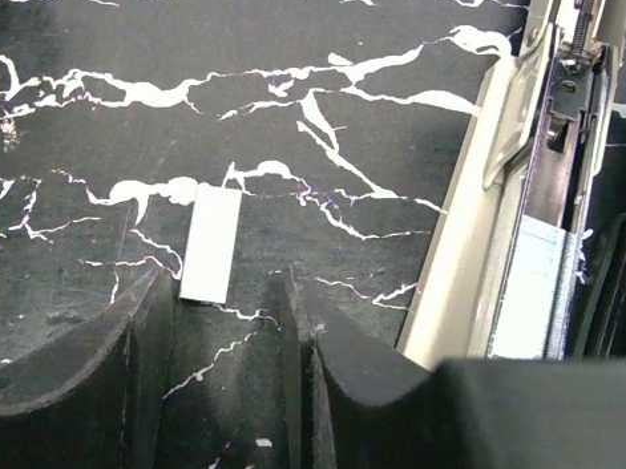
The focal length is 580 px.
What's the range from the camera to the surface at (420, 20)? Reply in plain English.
From the lens, the surface at (420, 20) is about 19.5 centimetres away.
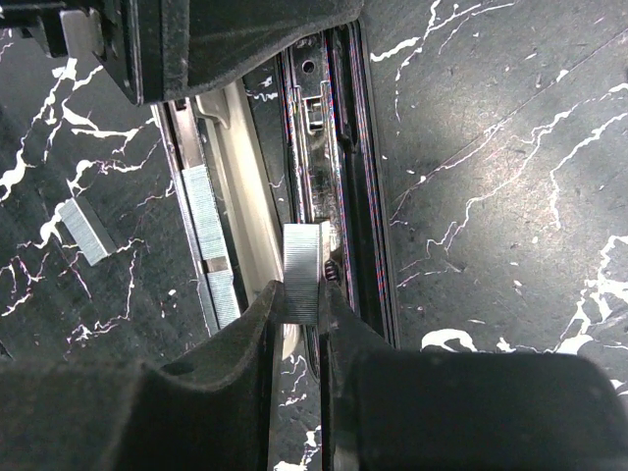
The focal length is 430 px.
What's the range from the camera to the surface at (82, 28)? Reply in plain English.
From the lens, the surface at (82, 28) is about 8.2 centimetres away.
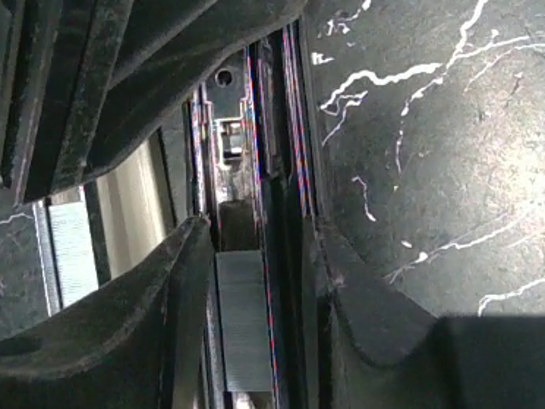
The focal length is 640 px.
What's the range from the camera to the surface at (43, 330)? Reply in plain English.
From the lens, the surface at (43, 330) is about 8.4 centimetres away.
